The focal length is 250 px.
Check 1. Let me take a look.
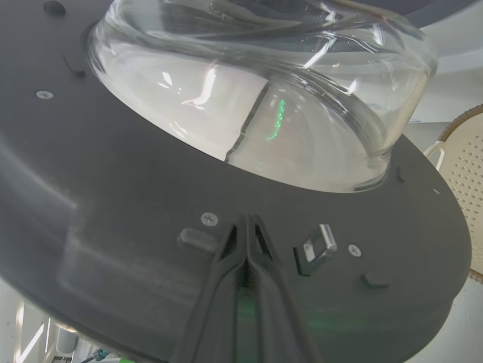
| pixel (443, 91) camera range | 40.8 cm |
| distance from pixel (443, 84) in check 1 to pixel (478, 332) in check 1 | 42.0 cm |
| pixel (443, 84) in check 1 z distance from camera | 38.7 cm |
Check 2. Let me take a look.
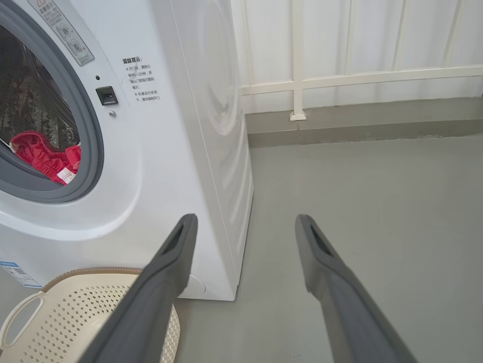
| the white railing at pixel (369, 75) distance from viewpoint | 108.7 cm |
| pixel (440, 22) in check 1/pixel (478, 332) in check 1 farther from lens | pixel (478, 332) in check 1 |
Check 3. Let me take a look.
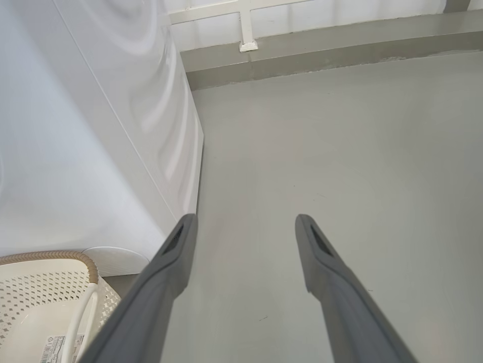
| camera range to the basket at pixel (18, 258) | 37.2 cm |
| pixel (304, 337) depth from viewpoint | 35.8 cm |
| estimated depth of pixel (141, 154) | 31.9 cm |
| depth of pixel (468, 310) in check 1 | 41.7 cm |
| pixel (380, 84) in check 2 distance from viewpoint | 119.3 cm |
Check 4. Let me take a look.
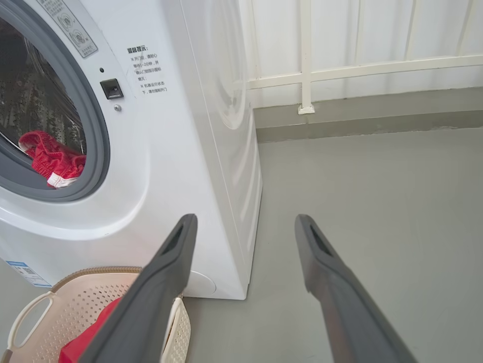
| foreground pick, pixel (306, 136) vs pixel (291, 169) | pixel (291, 169) |
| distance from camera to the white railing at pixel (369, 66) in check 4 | 105.2 cm |
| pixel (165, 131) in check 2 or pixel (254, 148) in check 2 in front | pixel (165, 131) in check 2 |
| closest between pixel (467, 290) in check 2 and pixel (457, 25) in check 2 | pixel (467, 290) in check 2 |
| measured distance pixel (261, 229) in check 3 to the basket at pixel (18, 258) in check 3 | 42.3 cm |
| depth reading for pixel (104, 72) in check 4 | 28.7 cm |
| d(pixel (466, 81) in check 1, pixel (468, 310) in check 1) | 39.1 cm |
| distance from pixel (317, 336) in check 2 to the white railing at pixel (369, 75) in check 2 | 105.8 cm |
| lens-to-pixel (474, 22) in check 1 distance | 26.0 cm |
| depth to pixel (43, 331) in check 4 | 42.8 cm |
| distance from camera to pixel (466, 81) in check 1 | 35.5 cm |
